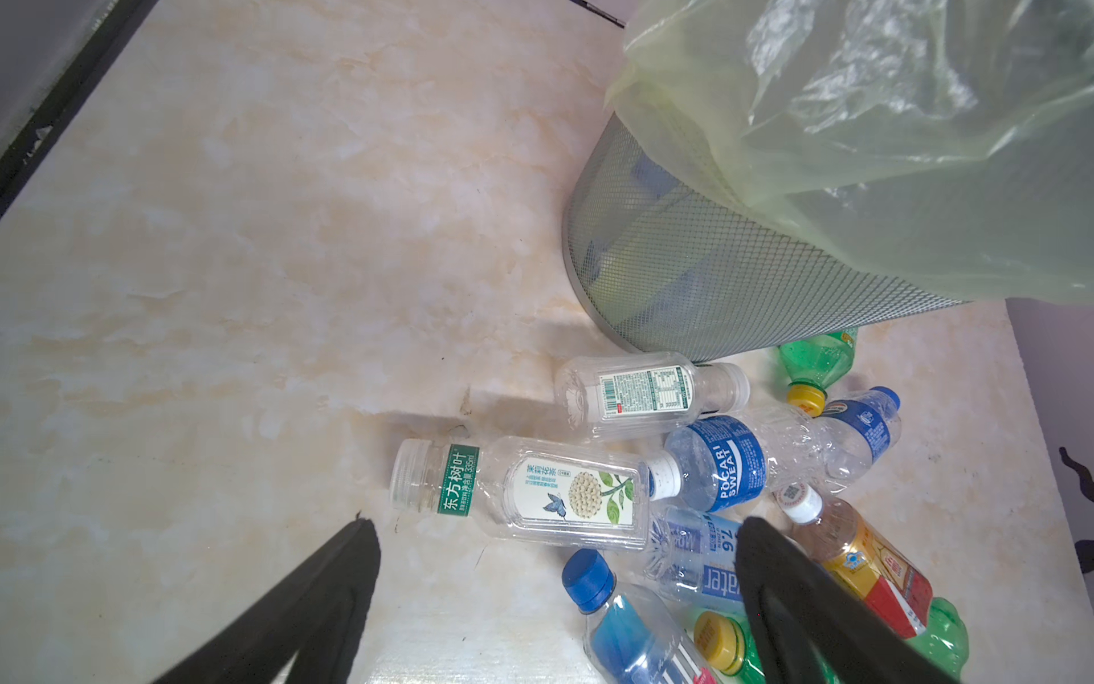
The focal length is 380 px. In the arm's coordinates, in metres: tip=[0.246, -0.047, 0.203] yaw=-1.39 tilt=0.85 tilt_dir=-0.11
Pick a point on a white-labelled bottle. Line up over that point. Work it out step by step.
White-labelled bottle: at (533, 491)
Spot straight below the gripper: (470, 503)
Error right in the image ≈ 0.036 m
Error up in the image ≈ 0.007 m
Image right, in the arm's axes = (cos(yaw), sin(yaw)) = (cos(-1.39), sin(-1.39)) = (0.180, -0.984)
Image up, in the arm's axes = (-sin(yaw), cos(yaw)) = (0.984, 0.180)
Move = error right × image right + error up × image up = 0.036 × (0.180, -0.984) + 0.007 × (0.984, 0.180) = (0.013, -0.034) m
Target = tip + move = (0.246, -0.047) + (0.013, -0.034) = (0.259, -0.081) m
Length of the move = √(0.013² + (-0.034)²) = 0.036 m
Lined up already (within 0.02 m)? 0.036 ≥ 0.02, so no
